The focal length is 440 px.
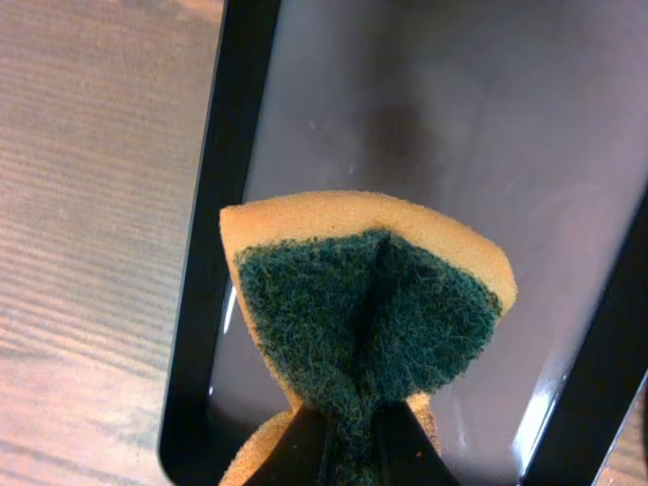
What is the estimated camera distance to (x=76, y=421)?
25.2 cm

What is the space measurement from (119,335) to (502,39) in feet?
0.755

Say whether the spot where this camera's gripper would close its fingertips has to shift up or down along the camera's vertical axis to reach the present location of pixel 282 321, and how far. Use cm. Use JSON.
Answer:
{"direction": "up", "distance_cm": 2.0}

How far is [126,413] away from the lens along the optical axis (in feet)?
0.810

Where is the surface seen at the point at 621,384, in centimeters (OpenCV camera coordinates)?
(12.4, 5.9, 17.3)

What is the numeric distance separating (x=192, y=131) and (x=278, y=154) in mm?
41

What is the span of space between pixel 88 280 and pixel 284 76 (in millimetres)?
141

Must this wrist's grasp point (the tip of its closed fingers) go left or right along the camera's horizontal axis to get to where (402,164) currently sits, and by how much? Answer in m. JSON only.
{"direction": "right", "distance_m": 0.029}

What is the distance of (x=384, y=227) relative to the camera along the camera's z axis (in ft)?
0.268

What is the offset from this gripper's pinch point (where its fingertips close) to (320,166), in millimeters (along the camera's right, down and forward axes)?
(-7, -68, 101)

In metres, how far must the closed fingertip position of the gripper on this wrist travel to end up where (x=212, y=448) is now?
0.164

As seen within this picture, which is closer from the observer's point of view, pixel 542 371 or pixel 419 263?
pixel 419 263

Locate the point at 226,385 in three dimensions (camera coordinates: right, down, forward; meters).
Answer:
(-0.050, 0.073, 0.230)

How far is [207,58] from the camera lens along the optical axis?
194 mm

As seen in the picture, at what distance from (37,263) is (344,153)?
16.5 cm

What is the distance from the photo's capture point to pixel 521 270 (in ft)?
0.645

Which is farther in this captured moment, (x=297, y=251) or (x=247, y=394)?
(x=247, y=394)

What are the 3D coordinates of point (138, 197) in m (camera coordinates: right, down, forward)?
(-0.087, -0.021, 0.214)

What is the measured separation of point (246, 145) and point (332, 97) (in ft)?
0.138

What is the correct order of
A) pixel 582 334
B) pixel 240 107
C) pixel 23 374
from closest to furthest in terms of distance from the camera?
1. pixel 240 107
2. pixel 582 334
3. pixel 23 374

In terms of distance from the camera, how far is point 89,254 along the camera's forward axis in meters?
0.225

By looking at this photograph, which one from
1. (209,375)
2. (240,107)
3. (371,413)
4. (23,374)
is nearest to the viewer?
(371,413)

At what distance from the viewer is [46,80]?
20.5 cm

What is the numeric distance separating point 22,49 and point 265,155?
0.118 metres

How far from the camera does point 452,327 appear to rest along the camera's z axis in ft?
0.261

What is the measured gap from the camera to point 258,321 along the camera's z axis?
0.080 m

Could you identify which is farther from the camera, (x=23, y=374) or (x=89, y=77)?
(x=23, y=374)
